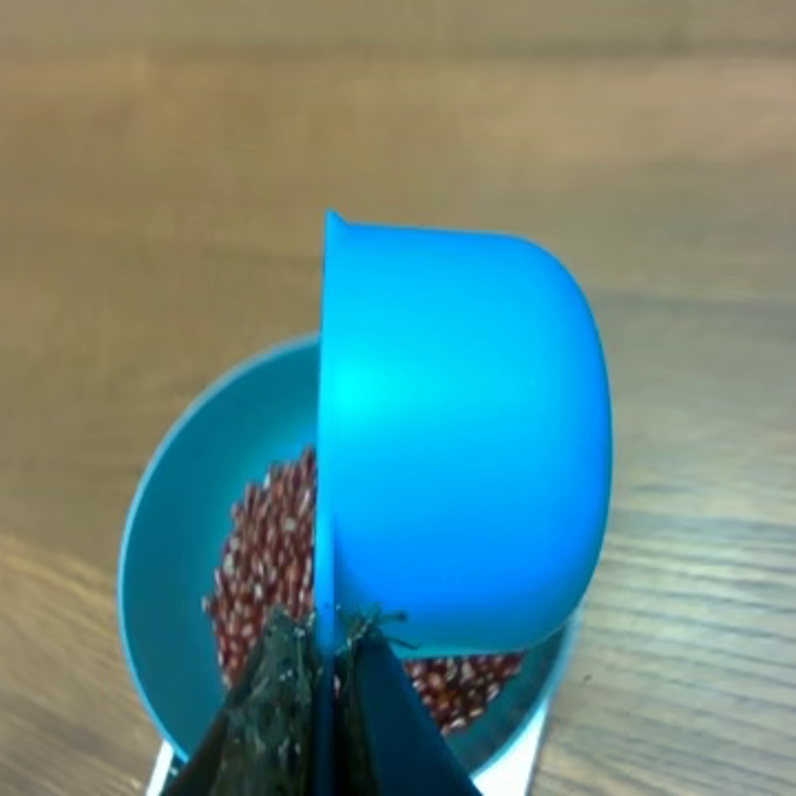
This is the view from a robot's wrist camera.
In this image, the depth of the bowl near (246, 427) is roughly 12.0 in.
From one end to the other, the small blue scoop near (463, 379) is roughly 2.9 in.
